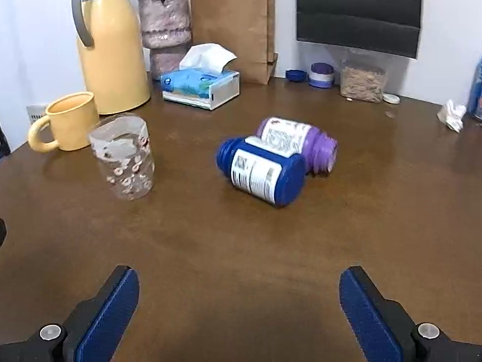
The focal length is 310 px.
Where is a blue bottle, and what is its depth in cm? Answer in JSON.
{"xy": [269, 174], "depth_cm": 32.2}
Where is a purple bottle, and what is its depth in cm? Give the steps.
Pixel: (289, 136)
Endpoints: (266, 119), (333, 164)
Span in pixels = √((333 - 266)² + (164 - 119)²) = 81 px
True span ≈ 10.4 cm
Distance = focal length × true span / span in pixels = 310 × 10.4 / 81 = 39.8 cm
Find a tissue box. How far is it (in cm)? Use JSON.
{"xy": [200, 88], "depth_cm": 55.7}
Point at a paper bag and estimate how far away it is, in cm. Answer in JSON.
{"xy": [231, 7], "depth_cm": 62.4}
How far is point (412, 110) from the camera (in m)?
0.588
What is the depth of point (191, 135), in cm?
50.3
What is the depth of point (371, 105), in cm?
60.4
